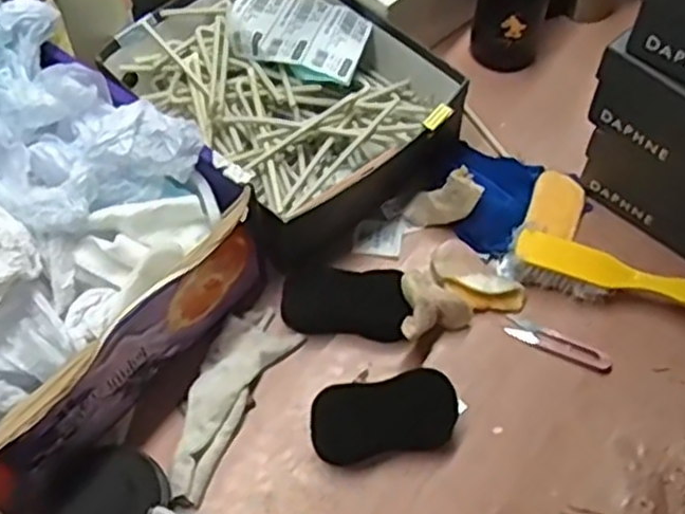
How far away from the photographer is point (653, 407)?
69.9 centimetres

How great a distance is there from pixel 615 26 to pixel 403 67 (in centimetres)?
26.7

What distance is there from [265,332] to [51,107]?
0.896 ft

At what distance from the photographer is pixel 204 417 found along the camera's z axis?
68.1 cm

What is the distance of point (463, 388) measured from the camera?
2.338ft

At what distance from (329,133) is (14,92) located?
298mm

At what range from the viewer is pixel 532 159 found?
2.829 feet

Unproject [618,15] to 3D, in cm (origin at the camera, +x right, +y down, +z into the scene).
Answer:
(32.9, -28.8, 94.0)

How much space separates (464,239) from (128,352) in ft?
1.136

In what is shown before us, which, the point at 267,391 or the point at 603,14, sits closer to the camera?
the point at 267,391

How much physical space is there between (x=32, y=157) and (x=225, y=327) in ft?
0.734

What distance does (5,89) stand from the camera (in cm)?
65.8

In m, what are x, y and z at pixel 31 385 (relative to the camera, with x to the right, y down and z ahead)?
(-0.237, 0.098, 0.600)

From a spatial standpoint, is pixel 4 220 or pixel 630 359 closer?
pixel 4 220

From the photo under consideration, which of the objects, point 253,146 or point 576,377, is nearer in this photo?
point 576,377

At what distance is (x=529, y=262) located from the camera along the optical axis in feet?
2.458

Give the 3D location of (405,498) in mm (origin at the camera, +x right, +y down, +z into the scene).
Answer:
(54, 207, 668)

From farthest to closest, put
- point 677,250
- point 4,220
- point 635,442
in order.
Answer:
point 677,250, point 635,442, point 4,220

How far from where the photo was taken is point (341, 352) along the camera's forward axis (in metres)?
0.739

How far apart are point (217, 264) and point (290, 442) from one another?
0.169m

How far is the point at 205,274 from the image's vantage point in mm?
676

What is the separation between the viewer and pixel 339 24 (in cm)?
83.1

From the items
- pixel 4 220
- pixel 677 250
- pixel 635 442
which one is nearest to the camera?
pixel 4 220
